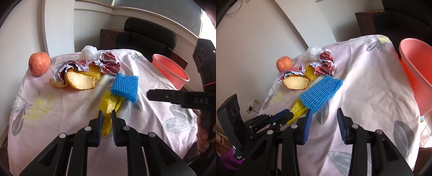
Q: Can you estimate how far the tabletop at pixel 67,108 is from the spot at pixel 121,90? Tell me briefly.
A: Close to 0.108 meters.
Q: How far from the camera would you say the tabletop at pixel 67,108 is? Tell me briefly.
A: Looks like 0.146 meters.
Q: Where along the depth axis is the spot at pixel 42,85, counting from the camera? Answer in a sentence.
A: I'd say 0.177 meters.
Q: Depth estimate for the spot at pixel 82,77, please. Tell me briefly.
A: 0.189 meters, roughly.
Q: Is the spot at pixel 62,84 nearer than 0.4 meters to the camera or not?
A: yes
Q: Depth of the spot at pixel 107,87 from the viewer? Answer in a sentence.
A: I'd estimate 0.196 meters.
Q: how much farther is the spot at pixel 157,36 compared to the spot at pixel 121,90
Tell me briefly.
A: 0.651 meters behind.
